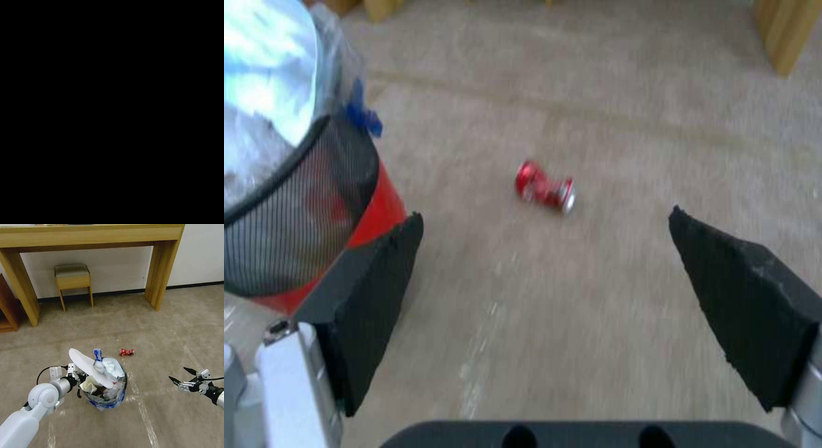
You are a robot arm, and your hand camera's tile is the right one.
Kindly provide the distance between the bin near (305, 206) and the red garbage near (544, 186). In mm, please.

around 402 millimeters

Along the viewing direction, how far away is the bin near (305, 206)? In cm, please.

around 27.1 centimeters

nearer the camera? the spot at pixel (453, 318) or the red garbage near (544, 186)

the spot at pixel (453, 318)

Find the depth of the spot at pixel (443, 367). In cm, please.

around 46.5 centimeters

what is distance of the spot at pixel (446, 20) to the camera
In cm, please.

around 113.1 centimeters

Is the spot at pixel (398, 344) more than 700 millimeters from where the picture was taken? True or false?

false

